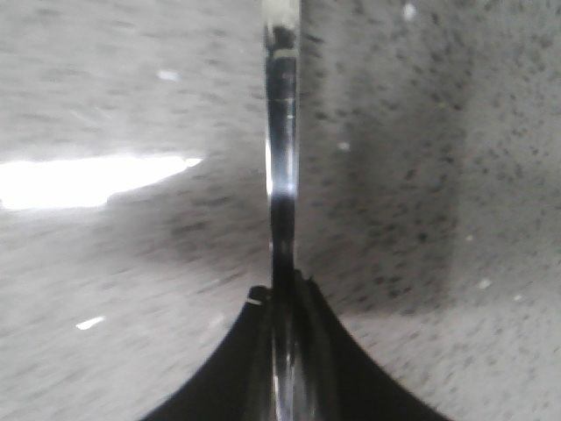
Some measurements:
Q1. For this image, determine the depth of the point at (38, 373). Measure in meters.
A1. around 0.142 m

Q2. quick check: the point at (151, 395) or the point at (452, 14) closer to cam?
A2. the point at (452, 14)

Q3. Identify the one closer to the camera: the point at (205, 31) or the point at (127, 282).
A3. the point at (205, 31)

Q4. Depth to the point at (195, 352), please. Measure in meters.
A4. around 0.142 m

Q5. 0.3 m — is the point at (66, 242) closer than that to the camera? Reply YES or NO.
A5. YES

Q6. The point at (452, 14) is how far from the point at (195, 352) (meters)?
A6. around 0.124 m

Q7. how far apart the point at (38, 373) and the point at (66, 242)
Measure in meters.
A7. around 0.049 m

